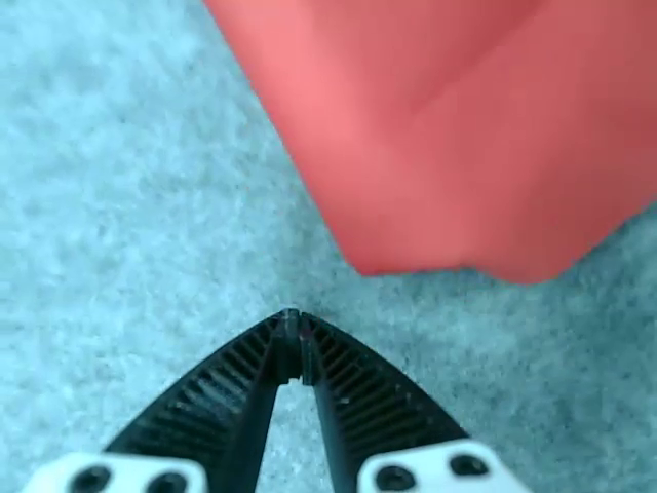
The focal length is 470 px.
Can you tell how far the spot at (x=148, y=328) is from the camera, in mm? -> Close to 134 millimeters.
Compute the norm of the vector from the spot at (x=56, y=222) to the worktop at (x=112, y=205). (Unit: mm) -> Approximately 16 millimeters.
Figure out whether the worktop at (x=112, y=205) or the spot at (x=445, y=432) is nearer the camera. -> That's the spot at (x=445, y=432).
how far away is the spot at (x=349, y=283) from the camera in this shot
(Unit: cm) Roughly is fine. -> Somewhere near 13 centimeters.
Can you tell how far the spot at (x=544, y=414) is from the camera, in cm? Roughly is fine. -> Roughly 14 centimeters.
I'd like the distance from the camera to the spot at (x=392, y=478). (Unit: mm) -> Estimated at 75 millimeters.
